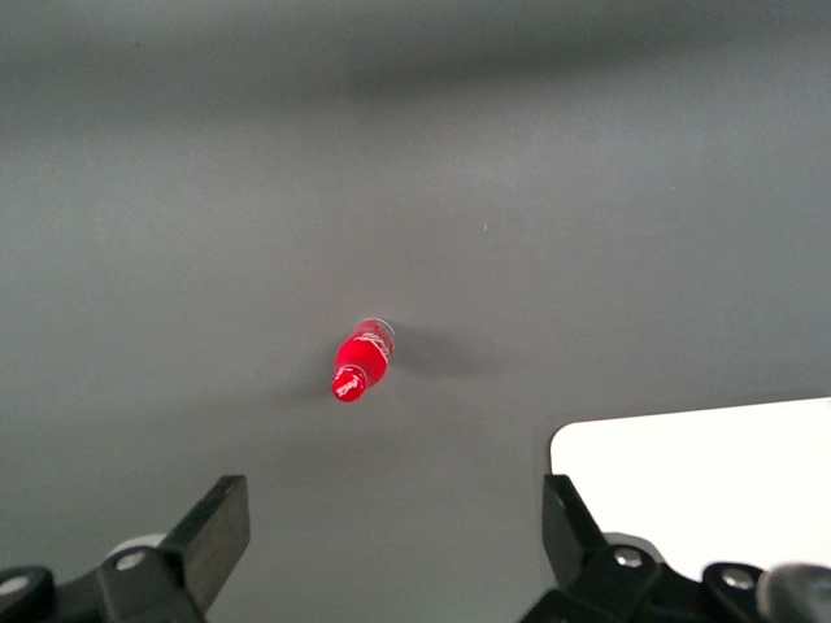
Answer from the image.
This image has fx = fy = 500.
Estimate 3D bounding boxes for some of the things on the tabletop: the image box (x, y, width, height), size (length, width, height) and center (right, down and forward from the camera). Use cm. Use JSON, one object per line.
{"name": "red bottle", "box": [331, 318, 62, 84], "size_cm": [4.3, 4.3, 18.7], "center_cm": [-4.8, 3.8, 50.2]}

